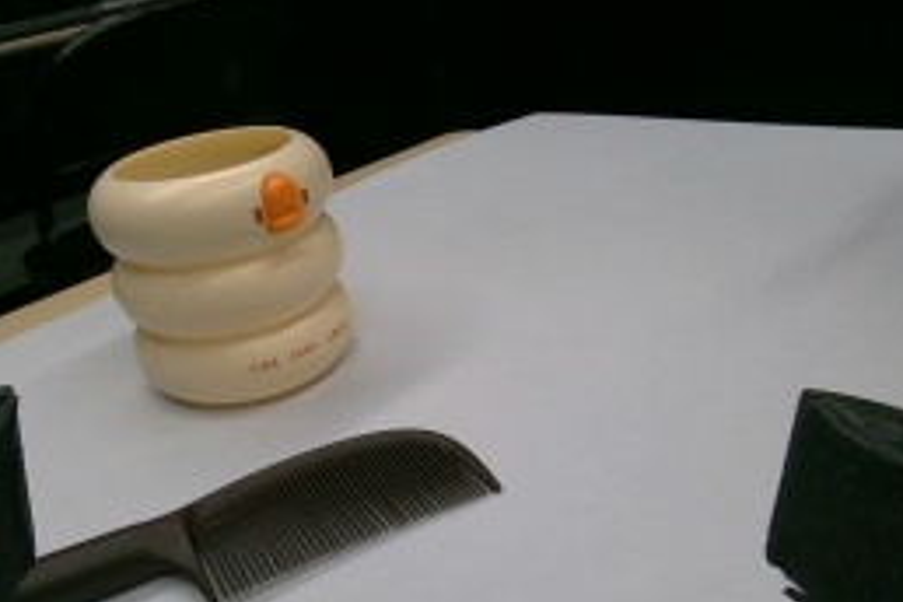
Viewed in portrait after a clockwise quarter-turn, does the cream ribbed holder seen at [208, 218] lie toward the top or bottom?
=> top
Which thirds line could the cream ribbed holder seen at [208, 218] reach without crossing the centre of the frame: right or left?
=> left
